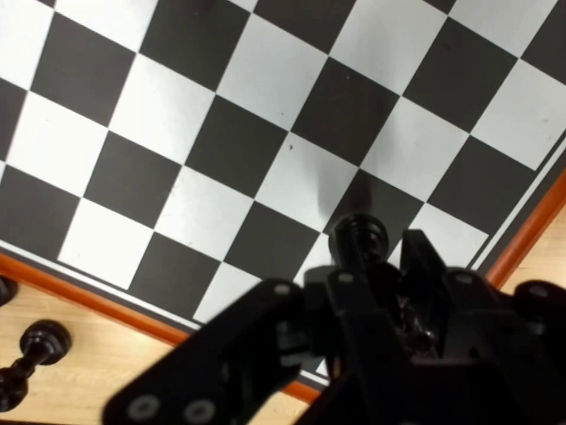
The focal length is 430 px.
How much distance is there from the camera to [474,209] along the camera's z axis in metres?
0.22

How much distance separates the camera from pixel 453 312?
11.3cm

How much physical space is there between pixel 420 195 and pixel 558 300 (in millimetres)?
112

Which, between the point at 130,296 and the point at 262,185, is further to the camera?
the point at 130,296

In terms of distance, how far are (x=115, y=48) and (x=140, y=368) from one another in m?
0.20

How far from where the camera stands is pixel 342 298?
116mm

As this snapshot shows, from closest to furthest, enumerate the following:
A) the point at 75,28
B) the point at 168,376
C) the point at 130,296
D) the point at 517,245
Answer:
1. the point at 168,376
2. the point at 75,28
3. the point at 517,245
4. the point at 130,296

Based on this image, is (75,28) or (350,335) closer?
(350,335)

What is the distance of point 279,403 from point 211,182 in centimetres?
15.9

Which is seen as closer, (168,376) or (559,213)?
(168,376)

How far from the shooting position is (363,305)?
109 mm

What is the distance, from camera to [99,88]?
211 mm

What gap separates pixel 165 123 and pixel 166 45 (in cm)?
3.6

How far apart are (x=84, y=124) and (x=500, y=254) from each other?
225 mm

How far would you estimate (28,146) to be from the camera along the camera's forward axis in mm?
223

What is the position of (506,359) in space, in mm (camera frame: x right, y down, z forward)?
(45, 30, 85)

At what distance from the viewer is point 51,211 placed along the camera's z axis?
0.767 feet

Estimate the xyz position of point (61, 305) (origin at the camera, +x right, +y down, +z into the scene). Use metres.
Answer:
(-0.137, 0.057, 0.274)

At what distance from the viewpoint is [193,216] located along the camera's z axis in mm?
231

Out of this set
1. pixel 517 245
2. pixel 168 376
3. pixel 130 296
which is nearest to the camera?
pixel 168 376

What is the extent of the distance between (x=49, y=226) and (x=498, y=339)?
0.739 feet

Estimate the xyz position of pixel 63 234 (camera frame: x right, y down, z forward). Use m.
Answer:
(-0.117, 0.012, 0.238)

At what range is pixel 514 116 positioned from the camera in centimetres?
20.4
